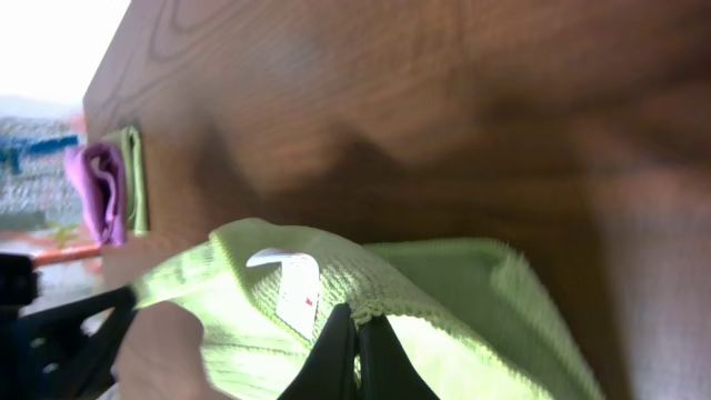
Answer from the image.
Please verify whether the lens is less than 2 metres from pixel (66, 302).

Yes

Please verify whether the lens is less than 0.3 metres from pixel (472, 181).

Yes

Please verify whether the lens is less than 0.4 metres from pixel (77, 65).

No

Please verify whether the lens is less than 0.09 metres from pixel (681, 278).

No

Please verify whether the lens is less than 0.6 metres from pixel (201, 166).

Yes

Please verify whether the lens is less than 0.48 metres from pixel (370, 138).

Yes

